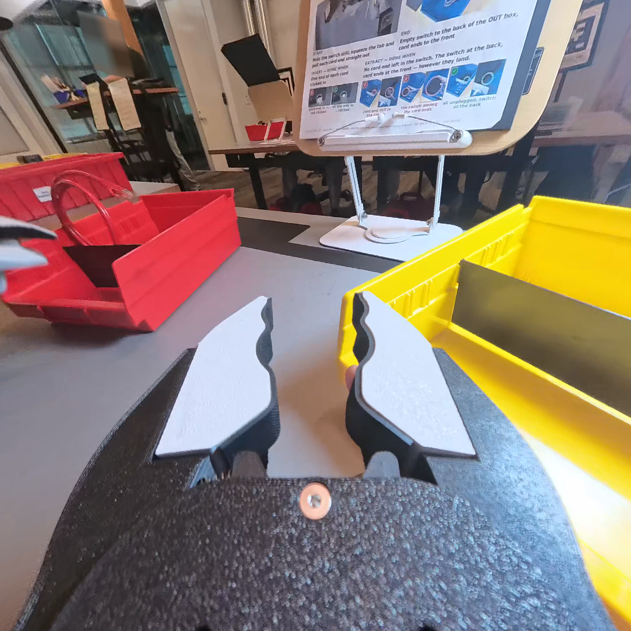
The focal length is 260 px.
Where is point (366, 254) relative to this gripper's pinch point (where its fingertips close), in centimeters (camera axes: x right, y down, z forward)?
(8.7, -9.4, 30.4)

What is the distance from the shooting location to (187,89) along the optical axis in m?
4.79

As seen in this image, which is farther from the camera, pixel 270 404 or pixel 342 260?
pixel 342 260

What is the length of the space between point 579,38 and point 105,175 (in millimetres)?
2748

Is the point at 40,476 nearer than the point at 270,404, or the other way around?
the point at 270,404

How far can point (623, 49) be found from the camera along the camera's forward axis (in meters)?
1.52

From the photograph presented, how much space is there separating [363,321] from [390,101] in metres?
0.39

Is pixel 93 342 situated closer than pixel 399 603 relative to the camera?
No

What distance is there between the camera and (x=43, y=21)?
12.984 feet

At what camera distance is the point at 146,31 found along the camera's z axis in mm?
4432

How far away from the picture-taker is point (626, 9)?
150.9 cm

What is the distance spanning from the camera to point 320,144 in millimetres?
405

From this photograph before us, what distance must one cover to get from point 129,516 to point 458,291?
11.37 inches

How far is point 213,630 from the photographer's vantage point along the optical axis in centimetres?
3.6

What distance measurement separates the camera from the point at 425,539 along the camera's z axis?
1.76 inches

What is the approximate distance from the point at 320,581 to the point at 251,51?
2.24 meters

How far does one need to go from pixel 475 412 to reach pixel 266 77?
89.47 inches

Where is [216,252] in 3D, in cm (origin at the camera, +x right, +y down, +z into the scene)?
(-17.1, -10.9, 45.6)

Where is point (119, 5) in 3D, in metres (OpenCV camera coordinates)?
(-2.304, -3.646, 3.116)

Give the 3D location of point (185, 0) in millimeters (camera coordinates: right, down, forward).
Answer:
(-1930, -4690, 3941)

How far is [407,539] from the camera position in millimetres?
45

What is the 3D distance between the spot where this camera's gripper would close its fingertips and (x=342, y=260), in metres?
0.31

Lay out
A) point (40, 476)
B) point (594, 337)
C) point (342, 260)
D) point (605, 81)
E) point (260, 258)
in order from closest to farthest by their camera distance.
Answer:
point (594, 337) < point (40, 476) < point (342, 260) < point (260, 258) < point (605, 81)

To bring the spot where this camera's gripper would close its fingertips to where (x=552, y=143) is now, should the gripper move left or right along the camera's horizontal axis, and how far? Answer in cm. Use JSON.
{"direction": "right", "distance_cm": 97.8}

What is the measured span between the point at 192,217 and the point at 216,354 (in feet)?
1.20

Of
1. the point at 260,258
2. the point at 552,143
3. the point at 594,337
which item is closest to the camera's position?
the point at 594,337

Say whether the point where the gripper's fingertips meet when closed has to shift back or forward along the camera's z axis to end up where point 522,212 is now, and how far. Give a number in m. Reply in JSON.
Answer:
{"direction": "forward", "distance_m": 0.142}
